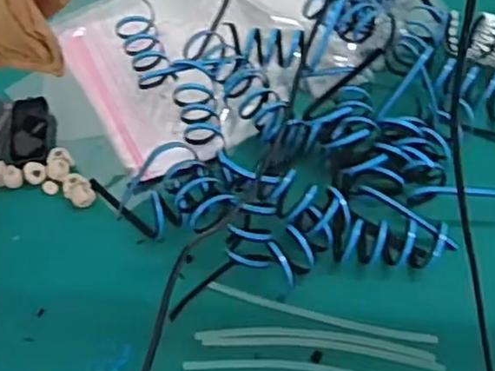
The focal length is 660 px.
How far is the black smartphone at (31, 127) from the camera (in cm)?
90.7
